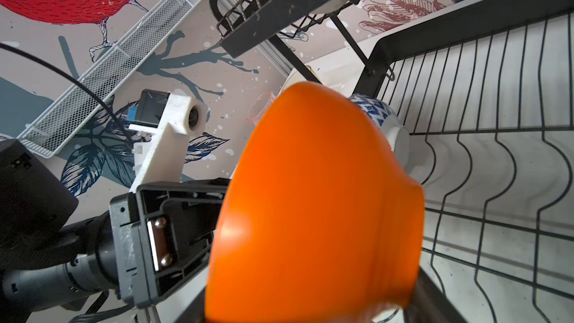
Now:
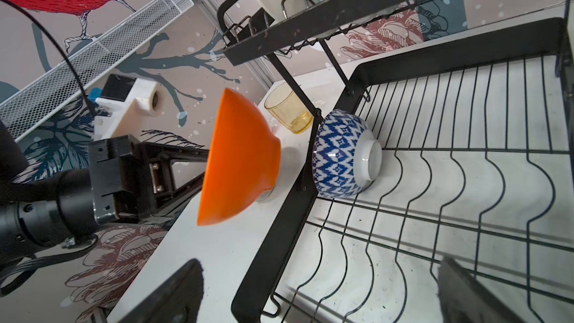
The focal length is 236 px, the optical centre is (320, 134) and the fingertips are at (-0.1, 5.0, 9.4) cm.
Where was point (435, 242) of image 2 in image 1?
[480, 244]
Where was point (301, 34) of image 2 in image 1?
[297, 10]
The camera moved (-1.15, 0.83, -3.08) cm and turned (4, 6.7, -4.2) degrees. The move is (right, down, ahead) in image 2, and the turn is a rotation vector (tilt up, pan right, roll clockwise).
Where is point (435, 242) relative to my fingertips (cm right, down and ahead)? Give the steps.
Match in image 1: (480, 244)
Lens distortion: small
Corrected for the turn = (480, 244) rotated by (-4, -6.7, 4.2) degrees = (439, 267)
Parallax in y = 267 - 242 = 25 px
Pixels from centre = 267 - 134 = 133 px
Depth = (focal length · move down - pixels from centre · move ahead) / parallax = (236 · 0.83 - 133 · (-3.08)) / 25 = (195.88 - (-409.64)) / 25 = 605.52 / 25 = 24.2 cm
Right of the camera ≈ 11.8 cm
Down from the camera ≈ 10.4 cm
Offset = (right, down, depth) - fingertips = (11.8, 10.4, 24.2) - (-0.1, 5.0, 9.4) = (11.9, 5.4, 14.8) cm
Would the fingertips close on that exact spot? no
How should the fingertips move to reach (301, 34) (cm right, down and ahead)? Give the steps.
Match in image 1: (297, 10)
Lens distortion: small
Corrected for the turn = (297, 10) rotated by (-4, -6.7, 4.2) degrees = (278, 26)
Parallax in x = 278 - 301 = -23 px
Pixels from centre = 278 - 320 = -42 px
Depth = (focal length · move right - pixels from centre · move ahead) / parallax = (236 · (-1.15) - (-42) · (-3.08)) / (-23) = (-271.4 - 129.36) / (-23) = -400.76 / (-23) = 17.4 cm
Right of the camera ≈ -1.4 cm
Down from the camera ≈ -6.9 cm
Offset = (right, down, depth) - fingertips = (-1.4, -6.9, 17.4) - (-0.1, 5.0, 9.4) = (-1.3, -11.9, 8.0) cm
Would the fingertips close on that exact spot? no
